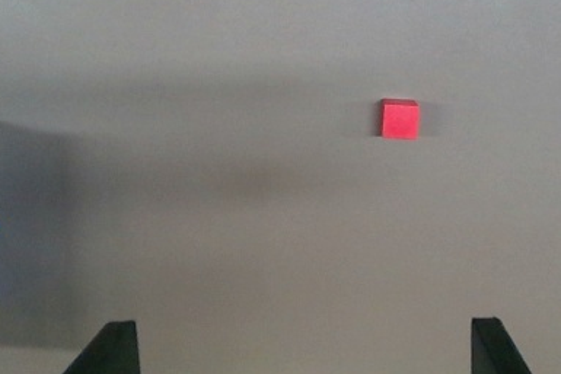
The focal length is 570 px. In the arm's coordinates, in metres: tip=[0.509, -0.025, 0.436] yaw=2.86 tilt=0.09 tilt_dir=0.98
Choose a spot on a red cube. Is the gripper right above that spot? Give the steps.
Red cube: at (399, 112)
Where the gripper would land: (340, 93)
Offset right in the image ≈ 0.061 m
Offset up in the image ≈ -0.016 m
Image right, in the arm's axes = (cos(yaw), sin(yaw)) = (cos(2.86), sin(2.86)) = (-0.961, 0.278)
Image up, in the arm's axes = (-sin(yaw), cos(yaw)) = (-0.278, -0.961)
Move = offset right × image right + offset up × image up = 0.061 × (-0.961, 0.278) + (-0.016) × (-0.278, -0.961) = (-0.054, 0.032) m
Target = tip + move = (0.509, -0.025) + (-0.054, 0.032) = (0.455, 0.007) m
Distance to move = √((-0.054)² + 0.032²) = 0.063 m
Lined up (within 0.02 m)? 0.063 ≥ 0.02, so no
